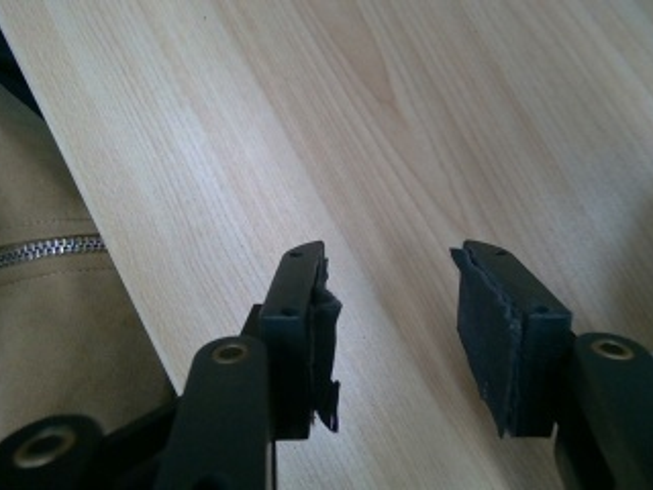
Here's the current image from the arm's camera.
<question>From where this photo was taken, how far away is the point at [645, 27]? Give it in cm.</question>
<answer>14.2</answer>
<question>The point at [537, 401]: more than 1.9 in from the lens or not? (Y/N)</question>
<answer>Y</answer>
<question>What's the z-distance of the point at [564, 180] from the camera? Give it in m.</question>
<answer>0.144</answer>
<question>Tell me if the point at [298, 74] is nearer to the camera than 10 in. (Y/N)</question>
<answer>Y</answer>
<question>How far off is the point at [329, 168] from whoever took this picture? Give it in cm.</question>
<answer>16.2</answer>
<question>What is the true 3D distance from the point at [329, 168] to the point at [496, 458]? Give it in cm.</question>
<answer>11.4</answer>
